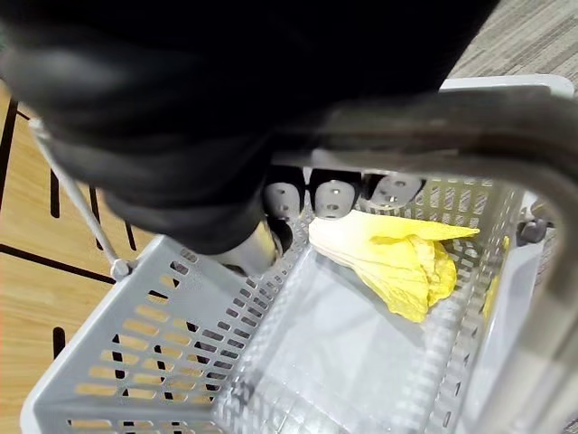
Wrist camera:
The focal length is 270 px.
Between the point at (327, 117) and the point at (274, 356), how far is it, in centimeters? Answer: 32.4 centimeters
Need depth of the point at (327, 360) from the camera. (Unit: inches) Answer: The point at (327, 360) sits about 12.1 inches away.
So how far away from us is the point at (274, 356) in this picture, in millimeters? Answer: 329 millimeters.
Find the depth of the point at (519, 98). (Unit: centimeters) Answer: 4.3 centimeters from the camera.
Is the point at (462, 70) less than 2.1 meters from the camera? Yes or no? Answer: yes
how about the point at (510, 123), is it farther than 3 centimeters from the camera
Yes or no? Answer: yes
